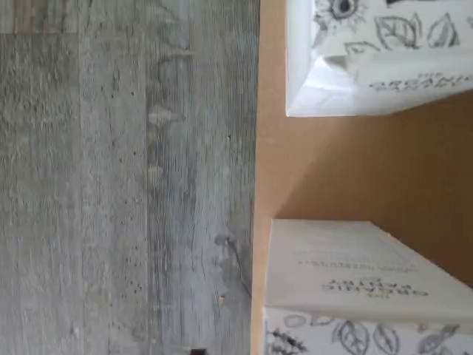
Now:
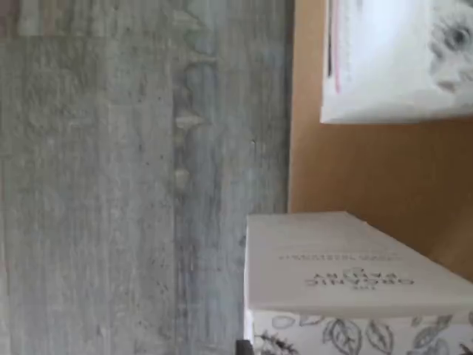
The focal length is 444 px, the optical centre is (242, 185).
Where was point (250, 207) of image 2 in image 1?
[225, 204]
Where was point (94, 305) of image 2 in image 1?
[67, 303]
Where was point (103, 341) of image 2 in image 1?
[76, 341]
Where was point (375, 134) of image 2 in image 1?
[343, 125]
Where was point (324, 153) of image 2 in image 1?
[290, 146]
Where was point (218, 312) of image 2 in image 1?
[193, 313]
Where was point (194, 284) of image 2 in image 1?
[168, 284]
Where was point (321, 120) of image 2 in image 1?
[287, 114]
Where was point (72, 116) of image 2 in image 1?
[44, 112]
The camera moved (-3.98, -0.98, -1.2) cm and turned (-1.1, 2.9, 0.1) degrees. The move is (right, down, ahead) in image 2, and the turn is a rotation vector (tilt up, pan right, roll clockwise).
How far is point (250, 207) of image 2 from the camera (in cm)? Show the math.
Match in image 1: (225, 204)
Lens distortion: small
Without the rotation = (225, 204) rotated by (1.1, -2.9, -0.1) degrees = (202, 196)
Shift in x = 202 - 250 = -48 px
Pixels from centre = 202 - 242 = -40 px
Depth = (focal length × move right - pixels from centre × move ahead) / shift = (444 × (-3.98) - (-40) × (-1.2)) / (-48) = (-1767.12 - 48) / (-48) = -1815.12 / (-48) = 37.8 cm
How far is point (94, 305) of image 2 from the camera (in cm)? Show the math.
Match in image 1: (67, 303)
Lens distortion: small
Without the rotation = (67, 303) rotated by (1.1, -2.9, -0.1) degrees = (42, 297)
Shift in x = 42 - 94 = -52 px
Pixels from centre = 42 - 242 = -200 px
Depth = (focal length × move right - pixels from centre × move ahead) / shift = (444 × (-3.98) - (-200) × (-1.2)) / (-52) = (-1767.12 - 240) / (-52) = -2007.12 / (-52) = 38.6 cm
